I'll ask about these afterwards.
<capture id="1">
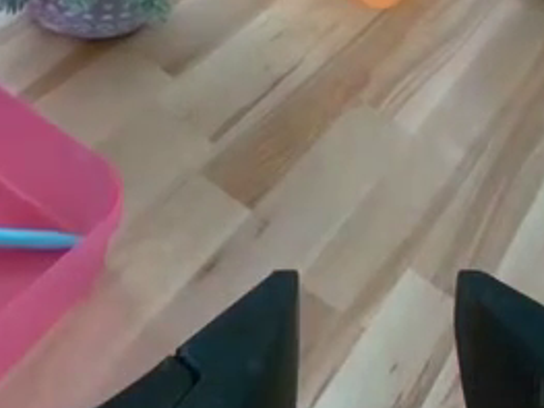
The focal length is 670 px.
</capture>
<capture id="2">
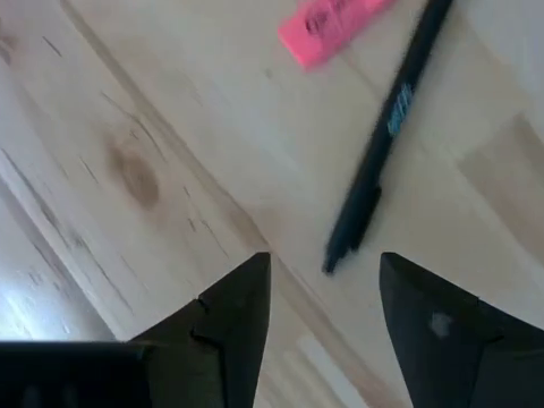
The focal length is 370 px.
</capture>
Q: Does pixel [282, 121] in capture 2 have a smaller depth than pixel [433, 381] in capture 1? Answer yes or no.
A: yes
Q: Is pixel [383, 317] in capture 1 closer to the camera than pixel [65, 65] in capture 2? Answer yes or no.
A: no
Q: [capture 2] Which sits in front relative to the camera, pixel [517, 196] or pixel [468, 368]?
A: pixel [468, 368]
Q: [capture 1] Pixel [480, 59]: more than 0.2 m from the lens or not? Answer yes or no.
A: yes
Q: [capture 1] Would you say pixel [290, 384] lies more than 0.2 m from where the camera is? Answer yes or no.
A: no
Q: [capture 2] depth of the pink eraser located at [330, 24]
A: 0.155 m
